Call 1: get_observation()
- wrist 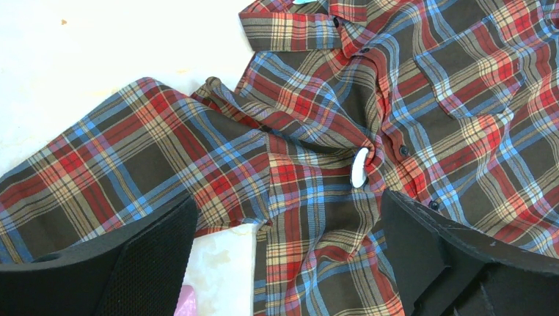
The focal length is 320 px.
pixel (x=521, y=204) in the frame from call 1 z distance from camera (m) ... 0.398
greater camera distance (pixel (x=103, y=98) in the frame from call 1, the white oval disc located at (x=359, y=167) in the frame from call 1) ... pixel (x=103, y=98) in the frame from call 1
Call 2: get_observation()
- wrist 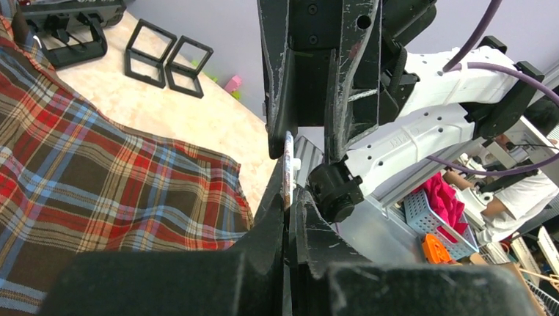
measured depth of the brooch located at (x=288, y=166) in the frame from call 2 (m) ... 0.131
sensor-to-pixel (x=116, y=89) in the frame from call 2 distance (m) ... 0.522
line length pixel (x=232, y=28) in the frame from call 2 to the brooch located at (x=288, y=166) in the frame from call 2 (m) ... 0.698
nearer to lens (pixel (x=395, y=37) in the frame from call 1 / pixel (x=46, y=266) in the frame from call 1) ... pixel (x=46, y=266) in the frame from call 1
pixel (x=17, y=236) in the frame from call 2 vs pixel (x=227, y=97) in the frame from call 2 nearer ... pixel (x=17, y=236) in the frame from call 2
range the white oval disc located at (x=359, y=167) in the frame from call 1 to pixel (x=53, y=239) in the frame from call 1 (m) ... 0.319
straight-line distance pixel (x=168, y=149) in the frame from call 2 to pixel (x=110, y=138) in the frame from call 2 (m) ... 0.085
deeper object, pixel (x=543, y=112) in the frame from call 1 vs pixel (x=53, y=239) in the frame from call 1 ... pixel (x=543, y=112) in the frame from call 1
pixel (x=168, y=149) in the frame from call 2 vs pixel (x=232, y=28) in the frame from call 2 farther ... pixel (x=232, y=28) in the frame from call 2
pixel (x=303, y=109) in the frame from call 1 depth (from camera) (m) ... 0.350
